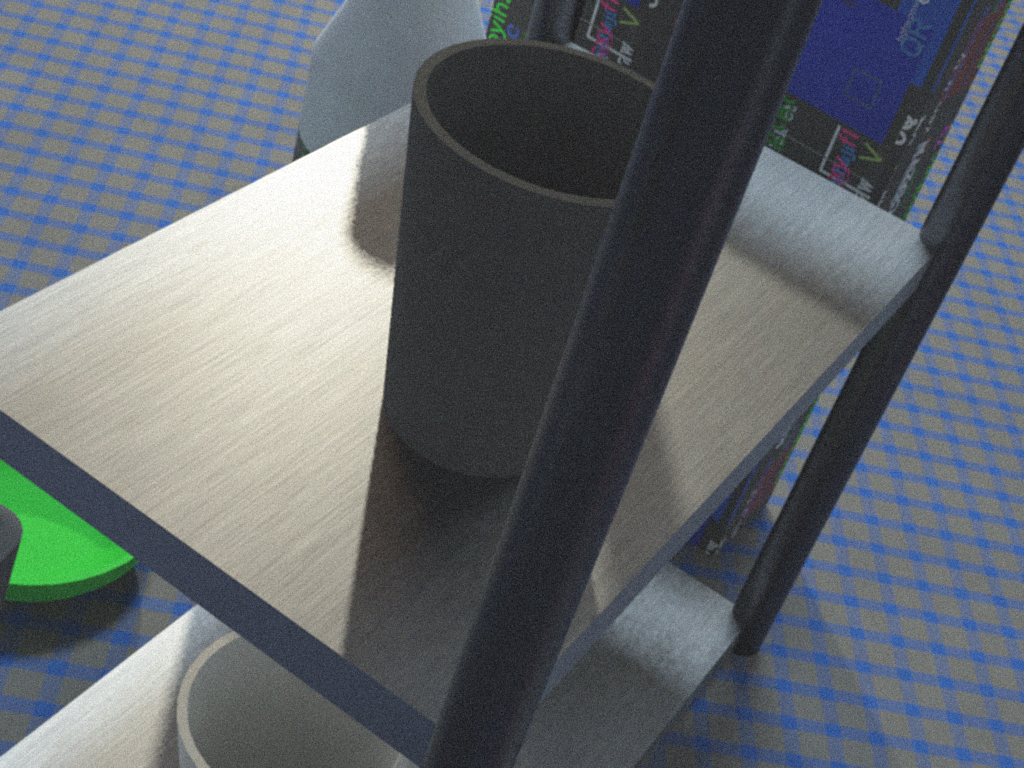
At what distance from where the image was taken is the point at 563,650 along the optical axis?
0.366 m

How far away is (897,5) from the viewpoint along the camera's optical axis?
22.42 inches

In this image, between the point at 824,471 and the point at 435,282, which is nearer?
the point at 435,282

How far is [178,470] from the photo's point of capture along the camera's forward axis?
38.0 cm

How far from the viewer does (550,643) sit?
11.92 inches

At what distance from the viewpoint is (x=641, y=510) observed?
0.410 meters

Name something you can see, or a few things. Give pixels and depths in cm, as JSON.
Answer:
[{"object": "cup", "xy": [499, 239], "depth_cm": 34.8}]

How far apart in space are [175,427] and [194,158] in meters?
0.518

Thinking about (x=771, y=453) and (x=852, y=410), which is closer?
(x=852, y=410)

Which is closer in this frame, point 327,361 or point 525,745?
point 327,361

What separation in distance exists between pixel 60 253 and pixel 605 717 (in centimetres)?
37.2

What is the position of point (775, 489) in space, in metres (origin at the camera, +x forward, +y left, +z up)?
(0.783, -0.133, -0.053)

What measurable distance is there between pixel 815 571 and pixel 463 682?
0.456 metres

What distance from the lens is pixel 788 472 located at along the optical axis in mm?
796

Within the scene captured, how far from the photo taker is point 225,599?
0.364 meters

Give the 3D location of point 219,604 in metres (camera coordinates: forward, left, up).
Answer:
(0.366, 0.069, -0.052)

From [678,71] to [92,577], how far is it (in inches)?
16.73

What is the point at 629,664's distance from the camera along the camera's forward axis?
647 mm
